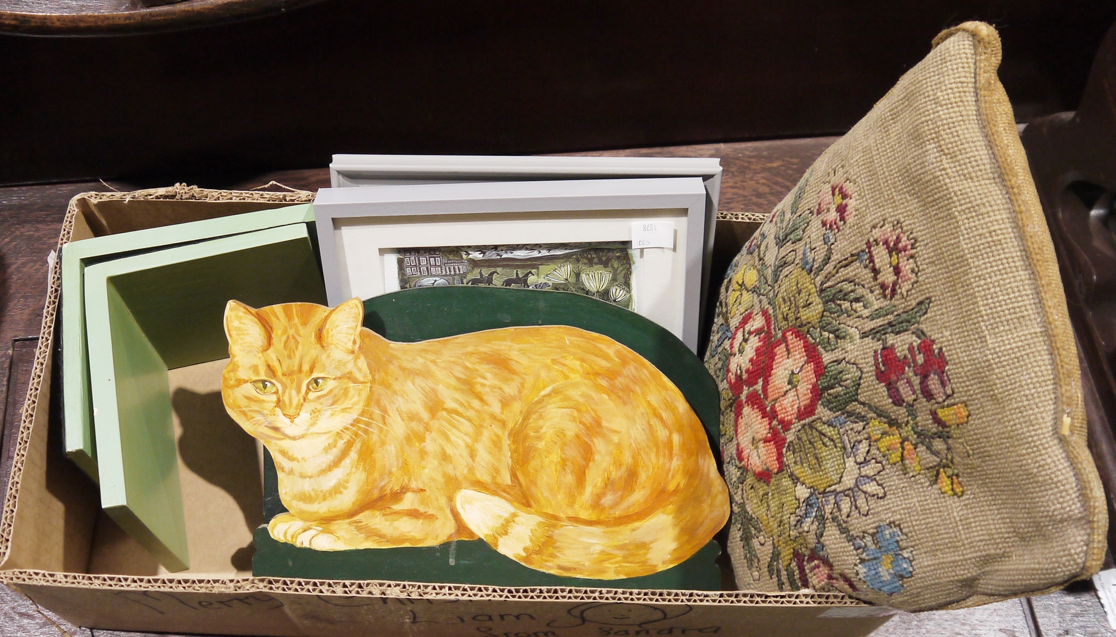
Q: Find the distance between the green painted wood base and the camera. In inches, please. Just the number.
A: 29.3
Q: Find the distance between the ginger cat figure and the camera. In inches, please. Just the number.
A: 30.1
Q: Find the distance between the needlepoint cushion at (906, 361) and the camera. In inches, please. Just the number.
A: 24.4
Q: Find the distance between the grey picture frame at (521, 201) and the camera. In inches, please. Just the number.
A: 30.4
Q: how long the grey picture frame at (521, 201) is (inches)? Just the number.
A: 11.9
